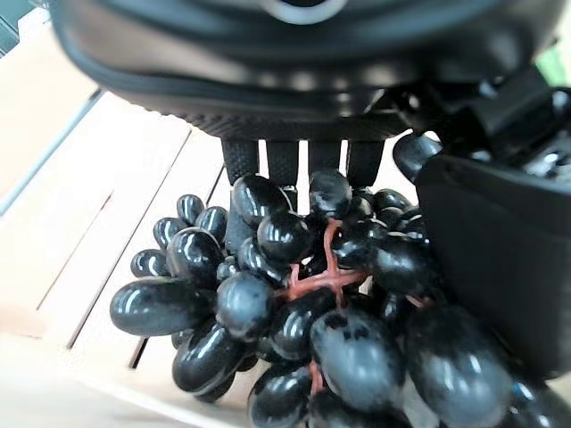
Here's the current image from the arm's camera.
> Would you say pixel 323,345 is behind pixel 326,234, depth-wise, from the camera's view?
no
> Estimate depth: pixel 16,241.
21.6 centimeters
> Which is closer to where the photo was taken from, pixel 412,400 or pixel 199,395?
pixel 412,400
> Camera distance of pixel 376,108?
6.4 centimeters
